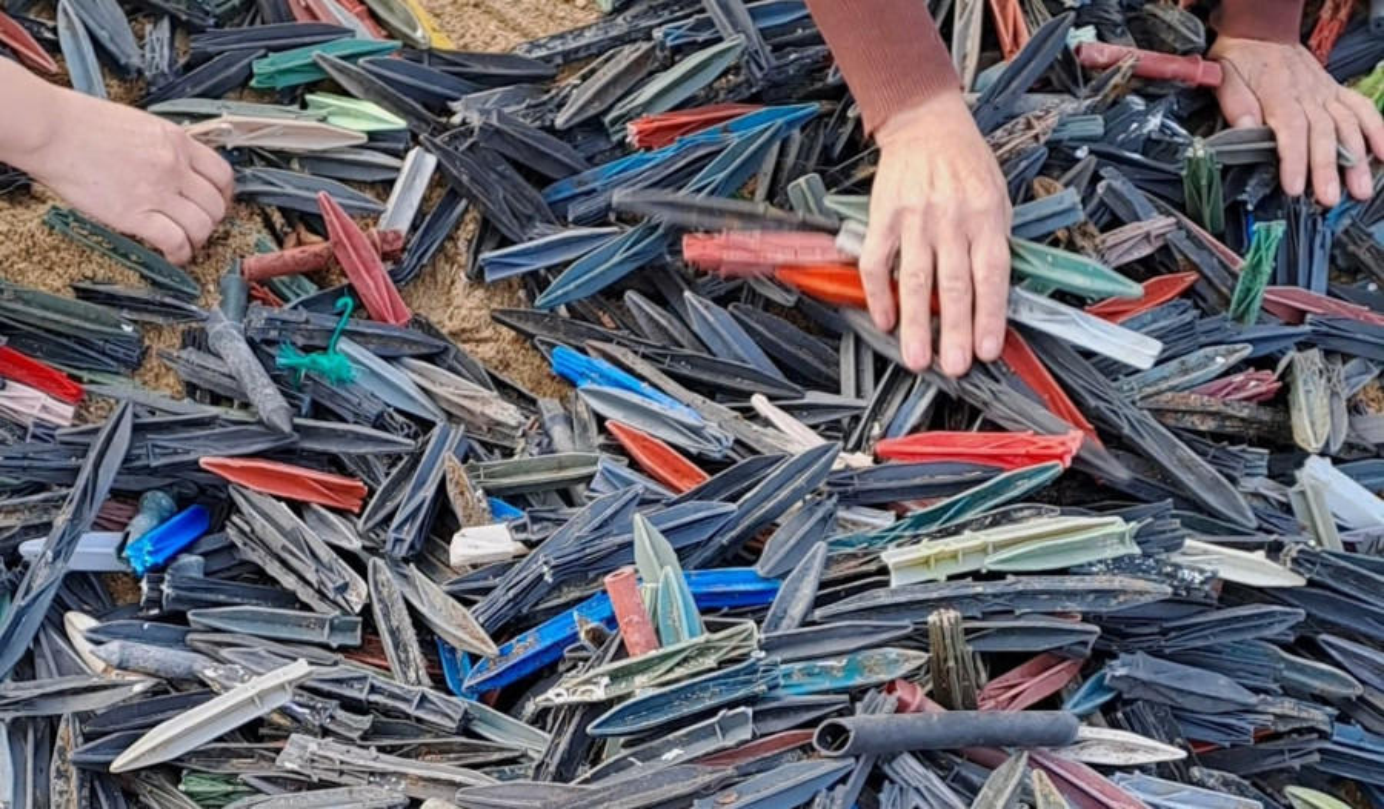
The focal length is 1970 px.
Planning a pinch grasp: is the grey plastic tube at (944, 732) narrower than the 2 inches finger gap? yes
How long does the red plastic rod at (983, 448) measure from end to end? 5.1 inches
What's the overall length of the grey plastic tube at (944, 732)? 6.0 inches
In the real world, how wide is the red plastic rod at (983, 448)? 0.8 inches
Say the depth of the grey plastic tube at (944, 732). 44.2 inches
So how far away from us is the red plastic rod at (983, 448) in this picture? 49.1 inches
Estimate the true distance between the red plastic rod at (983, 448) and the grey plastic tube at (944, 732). 8.1 inches
